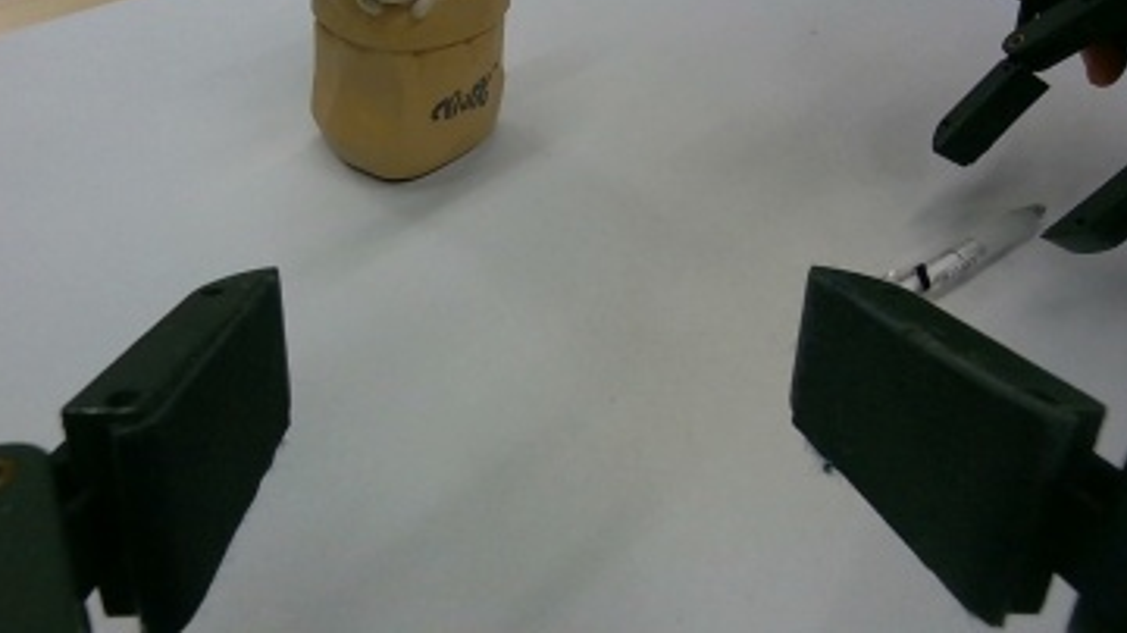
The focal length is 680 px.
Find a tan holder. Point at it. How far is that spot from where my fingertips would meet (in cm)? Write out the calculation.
Where the fingertips would meet: at (545, 302), depth ~ 11.4 cm
Tan holder: at (408, 73), depth ~ 25.2 cm
Ahead = object depth - fingertip depth = 25.2 - 11.4 = 13.8 cm
Right of the fingertips ~ -3.9 cm
Down from the fingertips ~ -7.6 cm
Straight-line distance = sqrt(ahead**2 + right**2 + down**2) = sqrt(13.8**2 + (-3.9)**2 + (-7.6)**2) = 16.2 cm
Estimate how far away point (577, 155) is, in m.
0.309
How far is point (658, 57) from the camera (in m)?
0.375
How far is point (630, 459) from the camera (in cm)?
20.5
